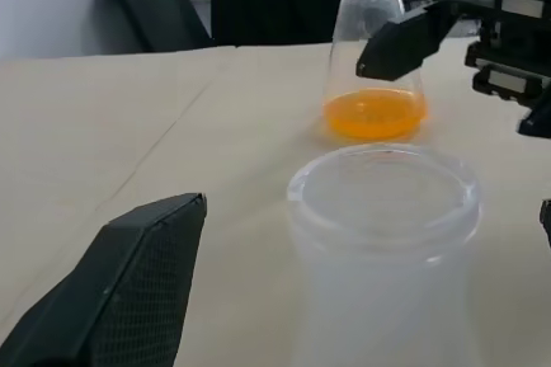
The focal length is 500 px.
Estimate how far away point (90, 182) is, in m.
0.411
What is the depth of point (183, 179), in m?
0.403
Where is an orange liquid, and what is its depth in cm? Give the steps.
Location: (366, 122)
Edge pixels: (325, 114), (424, 114)
Size in pixels = 424 − 325 = 99 px
Physical size ≈ 8.2 cm
Distance = focal length × physical size ÷ size in pixels = 500 × 8.2 ÷ 99 = 41.4 cm
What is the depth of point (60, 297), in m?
0.062
